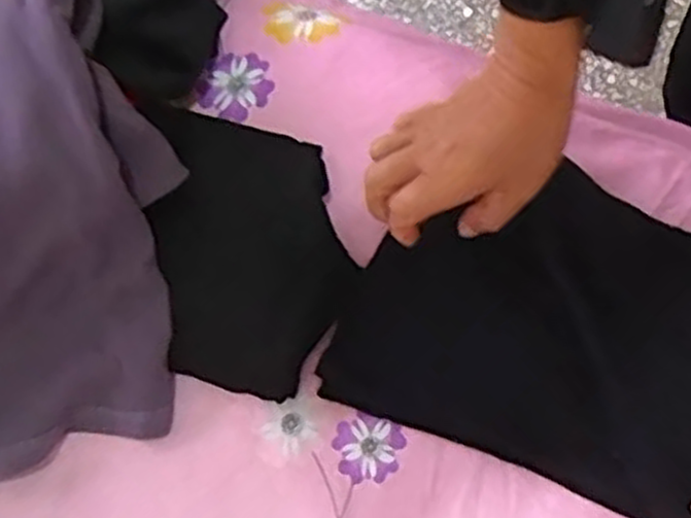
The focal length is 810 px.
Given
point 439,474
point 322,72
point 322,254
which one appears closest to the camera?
point 439,474

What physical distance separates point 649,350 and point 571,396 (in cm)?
5.8

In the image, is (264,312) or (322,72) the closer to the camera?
(264,312)

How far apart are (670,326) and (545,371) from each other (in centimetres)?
8.4

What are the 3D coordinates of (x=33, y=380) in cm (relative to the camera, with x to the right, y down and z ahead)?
(-18.8, 7.5, 52.6)

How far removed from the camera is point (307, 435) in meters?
0.524

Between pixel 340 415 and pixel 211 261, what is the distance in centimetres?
13.5

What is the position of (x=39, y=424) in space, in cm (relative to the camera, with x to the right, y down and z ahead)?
(-18.8, 10.4, 53.5)

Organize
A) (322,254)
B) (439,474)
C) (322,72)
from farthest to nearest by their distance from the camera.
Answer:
(322,72) → (322,254) → (439,474)

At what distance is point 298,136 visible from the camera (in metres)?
0.602

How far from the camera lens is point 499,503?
1.596 ft

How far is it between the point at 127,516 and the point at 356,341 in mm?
180

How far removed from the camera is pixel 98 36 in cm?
57.2

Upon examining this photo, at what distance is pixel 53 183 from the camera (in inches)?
19.83

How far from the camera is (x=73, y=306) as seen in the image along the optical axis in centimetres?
52.4

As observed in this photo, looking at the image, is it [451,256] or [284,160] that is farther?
[284,160]

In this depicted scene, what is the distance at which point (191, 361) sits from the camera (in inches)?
21.36

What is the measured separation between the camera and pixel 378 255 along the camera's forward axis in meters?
0.548

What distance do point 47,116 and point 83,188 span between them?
4.5 cm

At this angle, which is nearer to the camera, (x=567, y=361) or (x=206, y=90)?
(x=567, y=361)

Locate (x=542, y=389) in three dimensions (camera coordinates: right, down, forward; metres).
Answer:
(0.126, 0.084, 0.505)

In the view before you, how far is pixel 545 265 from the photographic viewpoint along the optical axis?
518mm

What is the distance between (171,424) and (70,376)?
69mm
